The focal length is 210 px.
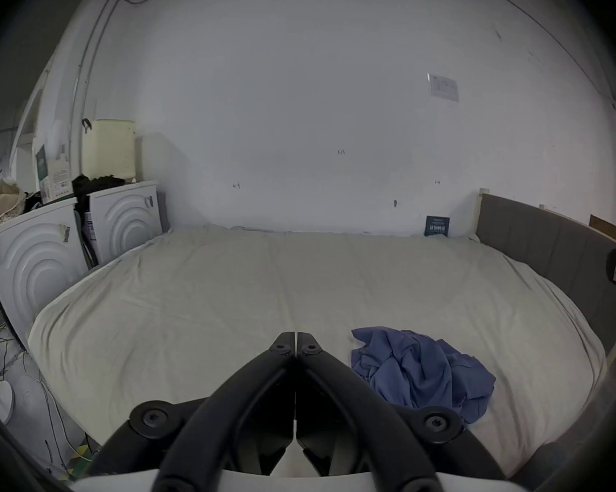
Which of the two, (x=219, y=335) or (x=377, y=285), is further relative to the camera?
(x=377, y=285)

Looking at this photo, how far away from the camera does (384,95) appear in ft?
3.067

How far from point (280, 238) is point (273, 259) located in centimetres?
25.2

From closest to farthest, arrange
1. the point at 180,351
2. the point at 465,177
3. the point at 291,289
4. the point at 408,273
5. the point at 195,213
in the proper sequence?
the point at 180,351, the point at 291,289, the point at 408,273, the point at 465,177, the point at 195,213

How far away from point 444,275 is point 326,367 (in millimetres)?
743

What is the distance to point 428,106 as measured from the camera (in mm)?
917

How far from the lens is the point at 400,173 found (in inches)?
42.70

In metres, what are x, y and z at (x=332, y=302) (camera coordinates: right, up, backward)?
(0.065, -0.147, -0.519)

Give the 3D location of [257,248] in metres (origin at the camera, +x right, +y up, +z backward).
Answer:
(-0.214, -0.013, -0.859)

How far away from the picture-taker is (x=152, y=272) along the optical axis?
0.611 m

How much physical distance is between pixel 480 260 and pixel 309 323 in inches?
32.57

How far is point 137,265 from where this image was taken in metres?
0.646

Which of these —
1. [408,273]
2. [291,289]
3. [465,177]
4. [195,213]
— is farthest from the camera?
[195,213]

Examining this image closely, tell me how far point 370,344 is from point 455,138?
1.309 metres

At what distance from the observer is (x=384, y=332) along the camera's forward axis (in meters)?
0.347

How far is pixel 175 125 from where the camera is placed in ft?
3.610

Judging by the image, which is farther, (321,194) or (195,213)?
(195,213)

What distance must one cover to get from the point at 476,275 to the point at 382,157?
0.796 metres

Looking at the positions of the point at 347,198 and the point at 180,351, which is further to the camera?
the point at 347,198

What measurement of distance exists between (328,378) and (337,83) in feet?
4.359

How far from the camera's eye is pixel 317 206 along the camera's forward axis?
1201 millimetres

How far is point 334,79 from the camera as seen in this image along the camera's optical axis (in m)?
0.935

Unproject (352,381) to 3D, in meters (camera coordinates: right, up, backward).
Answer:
(0.017, -0.050, -0.064)
